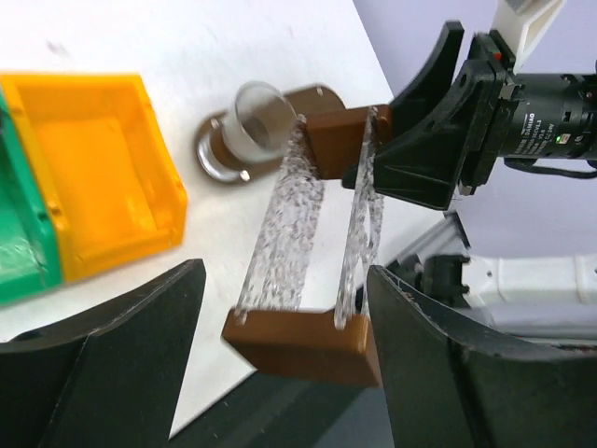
<question>sideways offset the yellow-orange bin at pixel column 93, row 168 vs gripper
Report lengths in centimetres. A rough figure will do.</question>
<answer>left 22</answer>
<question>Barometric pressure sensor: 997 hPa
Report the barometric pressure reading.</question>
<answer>The barometric pressure reading is 997 hPa.</answer>
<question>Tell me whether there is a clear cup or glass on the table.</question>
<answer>Yes, there is a clear cup on the table.</answer>
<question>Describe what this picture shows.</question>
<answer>A wrist camera looks down past black gripper fingers at a brown object with two clear strips stretching to a second robot gripper, above a white table with colorful bins and a clear cup.</answer>
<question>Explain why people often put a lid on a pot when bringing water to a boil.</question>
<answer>A lid traps heat and steam, so the water boils faster.</answer>
